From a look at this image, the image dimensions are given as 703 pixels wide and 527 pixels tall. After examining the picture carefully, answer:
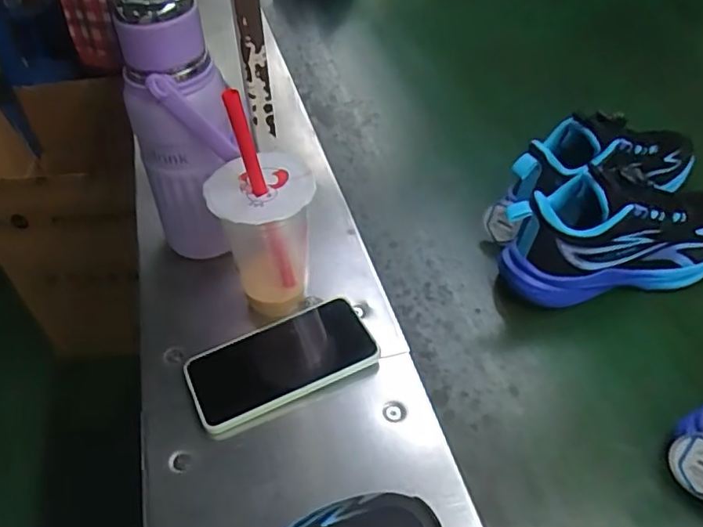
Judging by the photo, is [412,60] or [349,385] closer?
[349,385]

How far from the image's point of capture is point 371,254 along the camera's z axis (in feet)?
2.061

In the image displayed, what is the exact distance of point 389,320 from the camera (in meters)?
0.549

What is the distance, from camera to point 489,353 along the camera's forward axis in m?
0.544

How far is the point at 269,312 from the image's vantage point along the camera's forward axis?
21.35 inches

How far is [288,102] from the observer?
31.99 inches

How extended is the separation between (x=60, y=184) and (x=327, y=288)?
71.6cm

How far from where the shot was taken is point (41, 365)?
4.453 ft

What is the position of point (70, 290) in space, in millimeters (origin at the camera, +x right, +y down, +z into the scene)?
(-626, 61, 1238)

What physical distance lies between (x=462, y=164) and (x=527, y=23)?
423 millimetres

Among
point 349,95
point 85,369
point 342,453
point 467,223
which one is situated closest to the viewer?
point 342,453

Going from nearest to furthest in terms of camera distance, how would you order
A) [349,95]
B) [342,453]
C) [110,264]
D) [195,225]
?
[342,453]
[195,225]
[349,95]
[110,264]

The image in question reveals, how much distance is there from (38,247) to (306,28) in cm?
69.6

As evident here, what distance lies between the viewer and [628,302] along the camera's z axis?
1.940ft

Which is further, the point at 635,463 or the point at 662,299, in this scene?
the point at 662,299

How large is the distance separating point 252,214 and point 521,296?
0.927 ft

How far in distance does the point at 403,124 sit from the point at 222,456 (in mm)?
505

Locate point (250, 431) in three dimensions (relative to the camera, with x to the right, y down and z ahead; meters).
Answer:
(-0.083, 0.138, 0.470)

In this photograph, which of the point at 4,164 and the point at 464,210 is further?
the point at 4,164

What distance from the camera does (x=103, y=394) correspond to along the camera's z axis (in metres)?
1.342

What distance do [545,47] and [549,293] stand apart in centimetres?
57.8

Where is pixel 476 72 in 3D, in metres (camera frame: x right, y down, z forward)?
(0.185, -0.288, 0.916)

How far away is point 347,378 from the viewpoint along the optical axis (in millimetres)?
503
